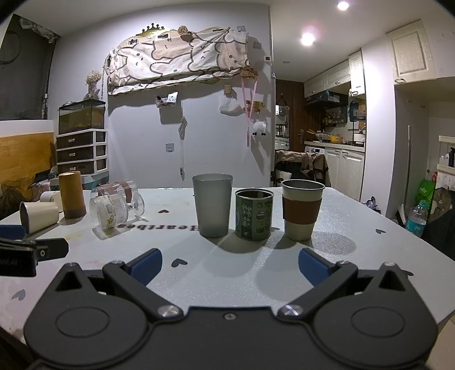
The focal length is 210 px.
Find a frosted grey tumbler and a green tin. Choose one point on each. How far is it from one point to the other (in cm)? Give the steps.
Frosted grey tumbler: pixel (212, 189), depth ≈ 37.0 cm
Green tin: pixel (253, 203), depth ≈ 36.5 cm
Gap in the image plane ≈ 7.5 cm
Depth gap = 37.0 - 36.5 = 0.5 cm
Distance = sqrt(gap in the image plane^2 + depth gap^2) = sqrt(7.5^2 + 0.5^2) = 7.5 cm
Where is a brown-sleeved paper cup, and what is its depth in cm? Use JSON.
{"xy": [302, 195], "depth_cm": 34.7}
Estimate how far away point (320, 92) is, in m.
2.576
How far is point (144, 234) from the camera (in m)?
0.400
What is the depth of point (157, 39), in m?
1.064
